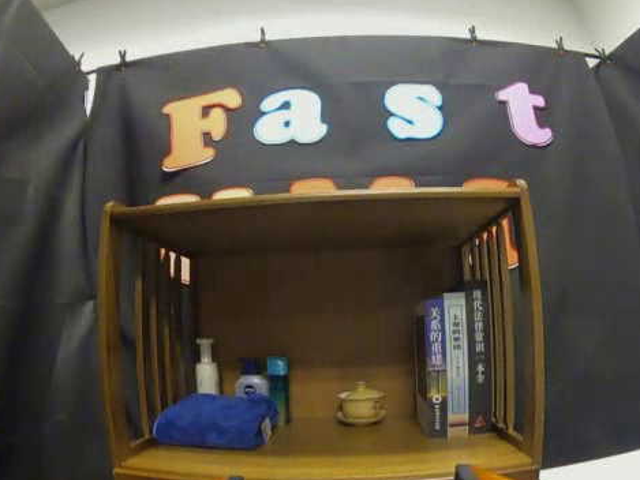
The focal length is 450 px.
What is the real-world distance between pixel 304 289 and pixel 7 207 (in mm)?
965

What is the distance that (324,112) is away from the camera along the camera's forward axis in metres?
1.67

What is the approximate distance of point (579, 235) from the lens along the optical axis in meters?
1.41

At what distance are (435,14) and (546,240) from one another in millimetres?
1470

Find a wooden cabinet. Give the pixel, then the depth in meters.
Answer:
(322, 431), 0.755 meters

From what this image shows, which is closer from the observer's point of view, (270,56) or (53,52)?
(53,52)

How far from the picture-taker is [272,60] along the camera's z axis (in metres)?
1.79

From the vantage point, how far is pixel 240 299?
3.205 ft

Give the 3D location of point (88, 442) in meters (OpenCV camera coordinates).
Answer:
(-0.799, 0.742, 1.208)

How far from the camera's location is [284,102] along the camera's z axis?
1700mm

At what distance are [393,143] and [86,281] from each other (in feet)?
4.12

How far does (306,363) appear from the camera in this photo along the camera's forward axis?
3.044 ft

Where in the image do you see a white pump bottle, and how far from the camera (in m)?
(206, 368), 0.880 m

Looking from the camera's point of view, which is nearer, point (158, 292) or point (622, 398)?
point (158, 292)

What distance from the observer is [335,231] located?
798 mm

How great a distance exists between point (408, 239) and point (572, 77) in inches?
59.65

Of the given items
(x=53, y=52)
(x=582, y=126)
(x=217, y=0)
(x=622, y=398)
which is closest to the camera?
(x=622, y=398)

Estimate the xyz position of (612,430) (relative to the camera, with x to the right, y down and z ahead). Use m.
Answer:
(1.009, 0.718, 1.164)

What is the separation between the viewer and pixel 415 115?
64.47 inches
